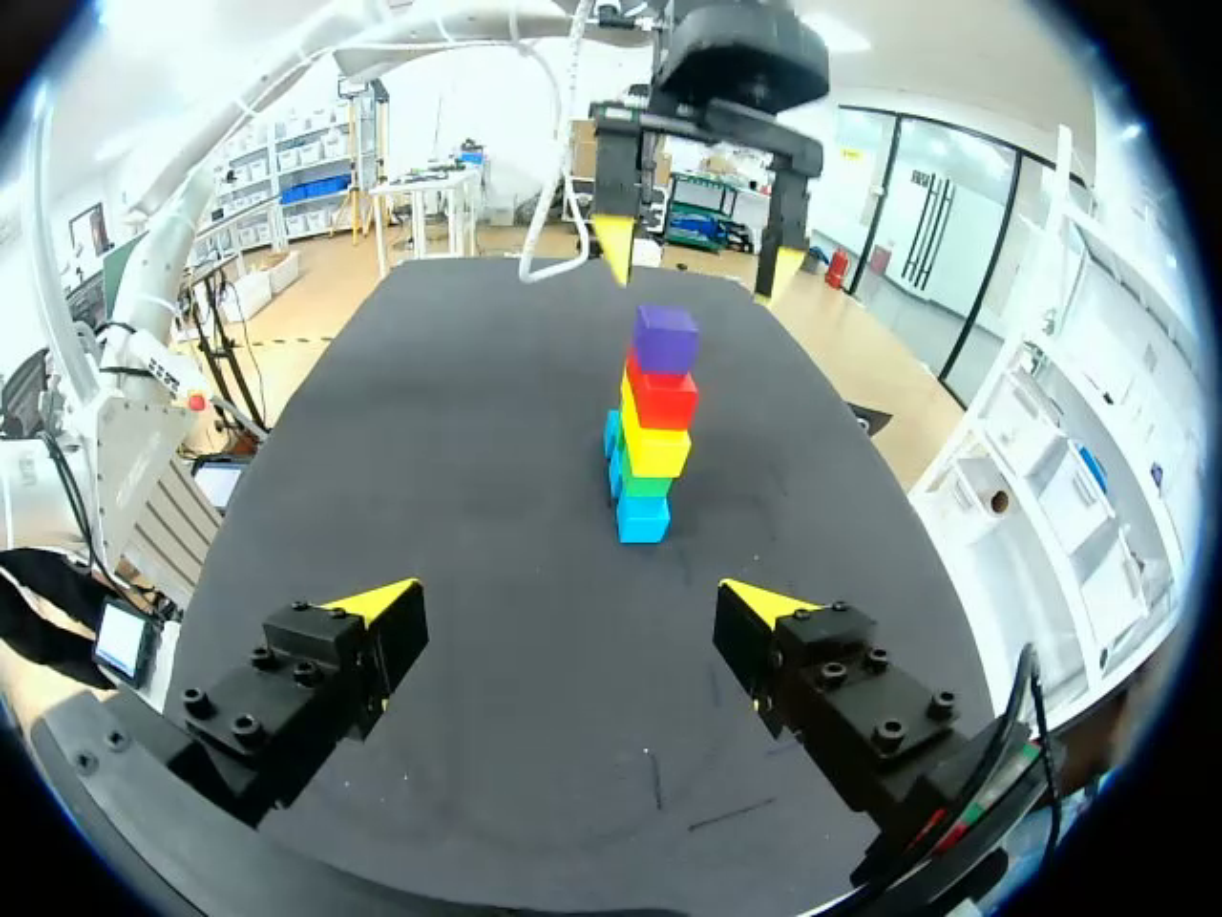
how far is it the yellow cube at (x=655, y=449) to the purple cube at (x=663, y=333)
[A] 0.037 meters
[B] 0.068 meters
[B]
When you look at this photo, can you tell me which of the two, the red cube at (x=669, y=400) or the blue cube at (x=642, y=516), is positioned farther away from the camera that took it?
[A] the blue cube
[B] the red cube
[A]
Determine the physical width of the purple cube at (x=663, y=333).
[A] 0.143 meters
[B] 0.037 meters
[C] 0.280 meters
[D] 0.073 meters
[B]
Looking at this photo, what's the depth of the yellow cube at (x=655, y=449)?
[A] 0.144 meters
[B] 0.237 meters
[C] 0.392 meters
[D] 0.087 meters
[B]
